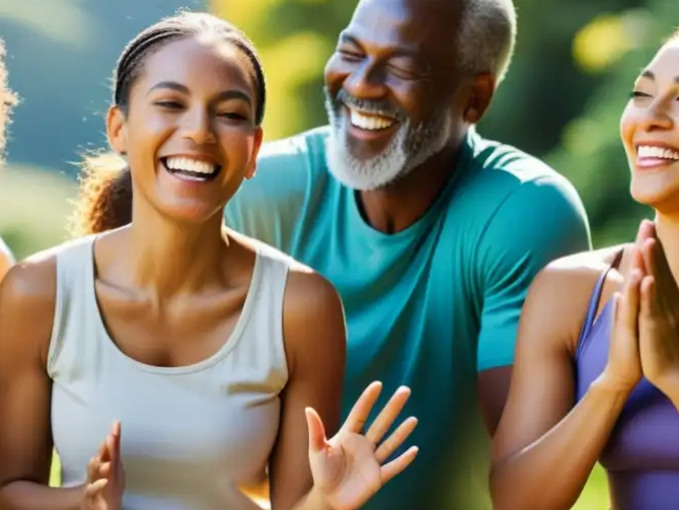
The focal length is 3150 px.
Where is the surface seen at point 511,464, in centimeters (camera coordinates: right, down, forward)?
(33, 41, 613)

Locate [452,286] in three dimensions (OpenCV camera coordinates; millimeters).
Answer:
(275, 77, 7680)

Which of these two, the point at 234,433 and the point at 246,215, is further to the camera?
the point at 246,215

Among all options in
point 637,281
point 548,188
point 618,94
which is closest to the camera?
point 637,281

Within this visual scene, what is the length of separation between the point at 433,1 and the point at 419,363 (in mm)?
963

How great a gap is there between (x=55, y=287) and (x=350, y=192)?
1903mm

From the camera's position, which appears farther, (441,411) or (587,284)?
(441,411)

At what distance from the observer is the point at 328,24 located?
2061 centimetres

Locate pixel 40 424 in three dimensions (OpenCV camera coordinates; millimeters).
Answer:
(-596, 337, 6259)

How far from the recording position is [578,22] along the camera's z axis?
752 inches

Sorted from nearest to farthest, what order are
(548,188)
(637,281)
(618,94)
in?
(637,281)
(548,188)
(618,94)

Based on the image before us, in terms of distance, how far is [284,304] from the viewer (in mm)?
6242

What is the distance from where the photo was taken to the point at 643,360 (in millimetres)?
5753

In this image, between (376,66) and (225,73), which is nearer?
(225,73)

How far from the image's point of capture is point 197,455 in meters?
6.13

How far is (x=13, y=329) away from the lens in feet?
20.5

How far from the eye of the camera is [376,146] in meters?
7.81

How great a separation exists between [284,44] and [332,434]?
47.3ft

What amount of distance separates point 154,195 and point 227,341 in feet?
1.11

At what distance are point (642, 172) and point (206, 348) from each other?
925 mm

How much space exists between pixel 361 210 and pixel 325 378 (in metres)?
1.82

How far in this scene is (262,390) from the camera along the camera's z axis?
20.3ft

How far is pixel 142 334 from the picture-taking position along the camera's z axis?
246 inches
